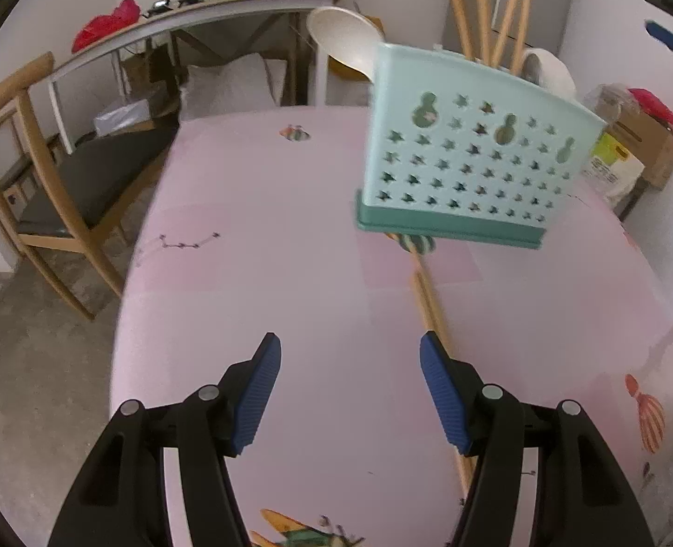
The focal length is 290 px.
distance from camera to the spot at pixel [414, 444] = 5.1in.
the spot at pixel [364, 390] → the spot at pixel [388, 256] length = 4.1in.
viewer distance to the spot at pixel [305, 305] = 7.3in.
distance camera to the spot at pixel [364, 390] = 5.9in.
front-most of the spot at pixel [456, 501], the spot at pixel [268, 301] = The spot at pixel [456, 501].
the spot at pixel [385, 260] observed depth = 8.4in.
